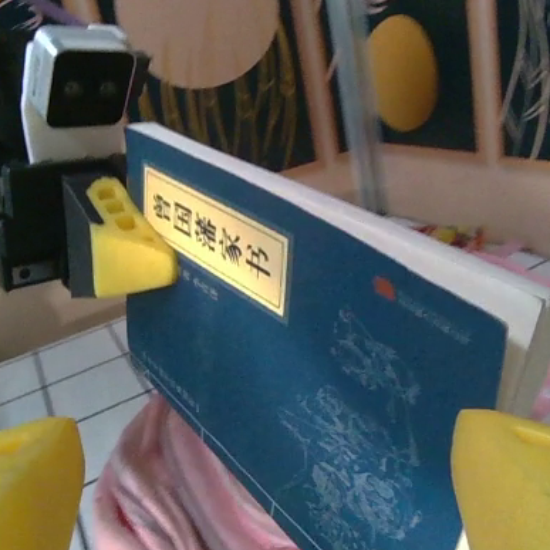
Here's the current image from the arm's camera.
**What is the depth gap between the gripper fingertips and the book @ (323, 343), along the approach direction only? (in centimeters) Round it. Digits only.**
8

**Is the gripper's aim off the book @ (323, 343) by no more than 1.8 cm? Return a boolean.**
false

